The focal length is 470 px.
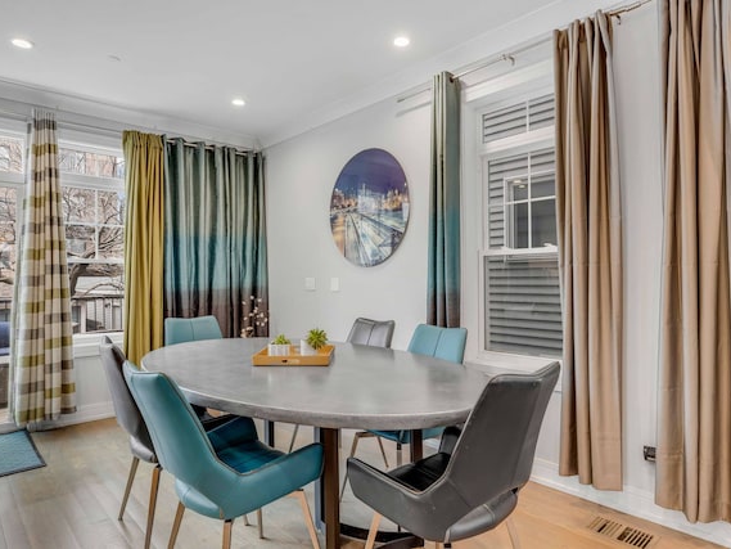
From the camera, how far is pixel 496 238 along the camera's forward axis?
320cm

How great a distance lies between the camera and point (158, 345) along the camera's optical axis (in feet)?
13.9

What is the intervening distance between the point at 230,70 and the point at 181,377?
2424 millimetres

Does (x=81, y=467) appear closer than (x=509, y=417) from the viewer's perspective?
No

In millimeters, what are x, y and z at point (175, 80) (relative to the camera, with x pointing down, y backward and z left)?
(-1486, -3582, 1457)

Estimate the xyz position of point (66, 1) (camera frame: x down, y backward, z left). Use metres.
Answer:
(-1.48, -2.53, 1.62)

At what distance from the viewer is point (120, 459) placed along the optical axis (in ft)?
10.4

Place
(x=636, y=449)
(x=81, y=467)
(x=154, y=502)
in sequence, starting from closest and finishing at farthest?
(x=154, y=502) → (x=636, y=449) → (x=81, y=467)

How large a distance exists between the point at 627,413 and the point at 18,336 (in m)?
4.23

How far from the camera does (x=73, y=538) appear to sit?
7.20 ft

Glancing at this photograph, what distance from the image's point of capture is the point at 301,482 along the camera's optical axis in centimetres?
163

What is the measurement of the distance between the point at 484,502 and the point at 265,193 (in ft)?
13.9

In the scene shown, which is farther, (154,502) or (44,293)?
(44,293)

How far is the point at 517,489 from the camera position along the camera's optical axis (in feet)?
5.06

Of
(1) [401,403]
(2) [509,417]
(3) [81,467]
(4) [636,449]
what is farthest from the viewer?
(3) [81,467]

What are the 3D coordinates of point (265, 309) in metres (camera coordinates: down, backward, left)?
(0.37, -4.97, 1.07)

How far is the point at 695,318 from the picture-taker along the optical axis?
2.08 m

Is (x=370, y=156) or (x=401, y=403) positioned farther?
(x=370, y=156)

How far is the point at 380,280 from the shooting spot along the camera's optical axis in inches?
148

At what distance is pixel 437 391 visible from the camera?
1736 millimetres

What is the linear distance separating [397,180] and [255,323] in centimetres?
230

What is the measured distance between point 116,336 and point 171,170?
5.37 feet

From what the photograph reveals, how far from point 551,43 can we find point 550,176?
76 cm
